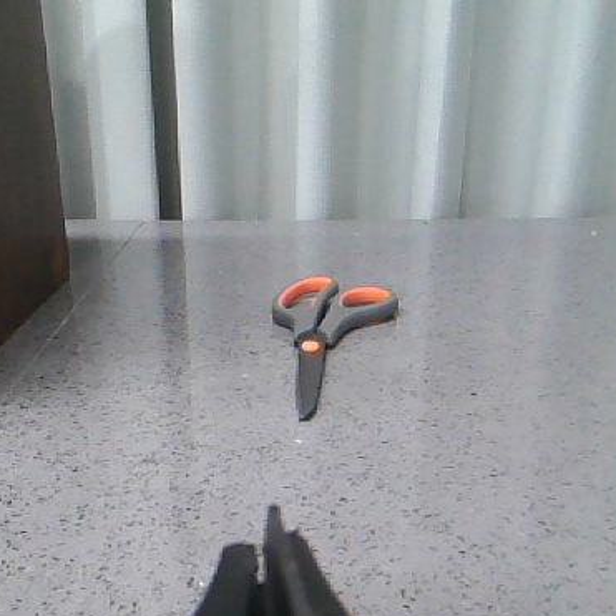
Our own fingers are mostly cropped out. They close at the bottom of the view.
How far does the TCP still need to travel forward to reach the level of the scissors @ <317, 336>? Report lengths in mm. approximately 357 mm
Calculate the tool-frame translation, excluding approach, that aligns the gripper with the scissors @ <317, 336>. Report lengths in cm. right by 3.2 cm, down by 7.2 cm
